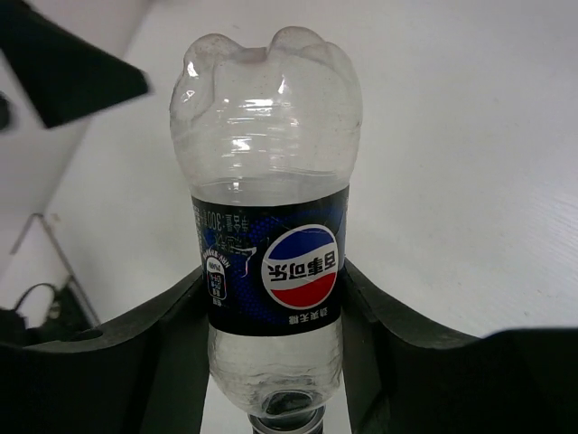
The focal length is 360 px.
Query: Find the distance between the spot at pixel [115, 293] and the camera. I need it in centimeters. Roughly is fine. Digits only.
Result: 49
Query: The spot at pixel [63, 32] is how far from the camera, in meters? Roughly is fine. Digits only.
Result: 0.19
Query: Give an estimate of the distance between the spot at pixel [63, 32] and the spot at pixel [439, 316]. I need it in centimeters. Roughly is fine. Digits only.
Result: 30
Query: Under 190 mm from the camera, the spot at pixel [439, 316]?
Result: Nope
